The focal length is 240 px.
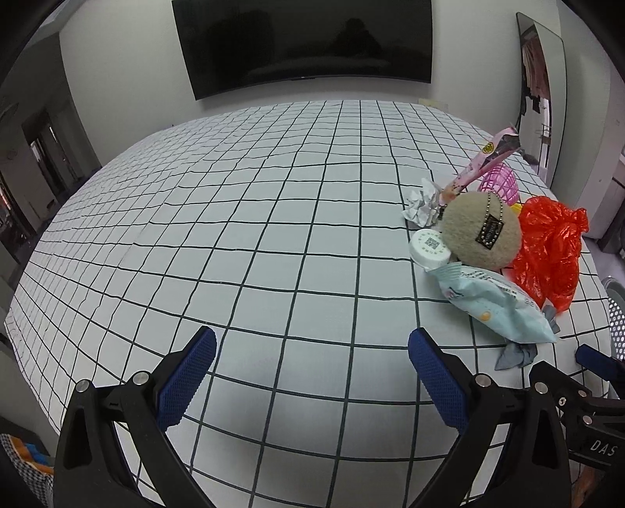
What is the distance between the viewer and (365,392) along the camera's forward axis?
13.2cm

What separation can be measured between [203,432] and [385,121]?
0.54 meters

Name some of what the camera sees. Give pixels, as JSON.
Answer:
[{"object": "plain white wall", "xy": [117, 78]}, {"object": "dark doorway", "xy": [43, 156]}, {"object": "tall frameless mirror", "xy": [541, 90]}]

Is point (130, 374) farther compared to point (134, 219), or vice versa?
point (134, 219)

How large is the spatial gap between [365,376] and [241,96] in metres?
1.58

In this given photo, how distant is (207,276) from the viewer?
0.20m

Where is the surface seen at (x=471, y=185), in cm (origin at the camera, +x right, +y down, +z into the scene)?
(20.9, -10.0, 25.5)

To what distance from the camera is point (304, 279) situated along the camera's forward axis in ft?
0.63

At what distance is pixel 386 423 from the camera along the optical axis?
0.385ft

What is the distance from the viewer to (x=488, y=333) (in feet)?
0.47

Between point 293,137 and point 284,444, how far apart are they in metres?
0.42

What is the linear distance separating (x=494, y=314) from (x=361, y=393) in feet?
0.32

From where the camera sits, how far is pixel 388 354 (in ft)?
0.48

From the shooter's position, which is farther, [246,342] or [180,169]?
[180,169]

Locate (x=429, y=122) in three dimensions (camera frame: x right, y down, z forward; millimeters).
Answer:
(255, -302, 414)

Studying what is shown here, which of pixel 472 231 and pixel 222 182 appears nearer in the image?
pixel 472 231

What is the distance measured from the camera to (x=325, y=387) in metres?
0.14

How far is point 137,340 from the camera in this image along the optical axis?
0.16 metres
